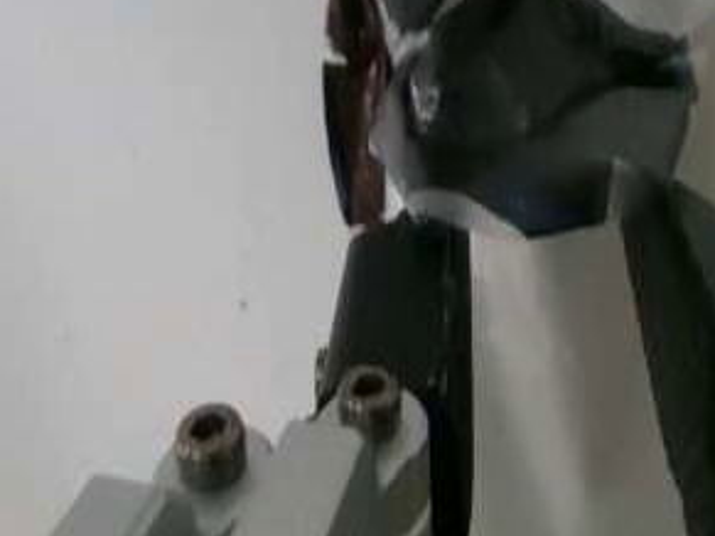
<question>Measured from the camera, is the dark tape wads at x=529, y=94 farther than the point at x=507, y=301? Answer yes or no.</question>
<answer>No.</answer>
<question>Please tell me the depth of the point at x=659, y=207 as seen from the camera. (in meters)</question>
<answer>Looks like 0.110 meters.</answer>
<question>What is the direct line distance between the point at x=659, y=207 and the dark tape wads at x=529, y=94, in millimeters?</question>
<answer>Somewhere around 22 millimeters.</answer>
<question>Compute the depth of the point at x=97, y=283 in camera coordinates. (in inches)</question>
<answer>Around 11.1 inches.</answer>
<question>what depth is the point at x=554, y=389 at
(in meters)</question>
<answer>Close to 0.153 meters.</answer>
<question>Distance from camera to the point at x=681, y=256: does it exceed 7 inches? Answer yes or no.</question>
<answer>No.</answer>
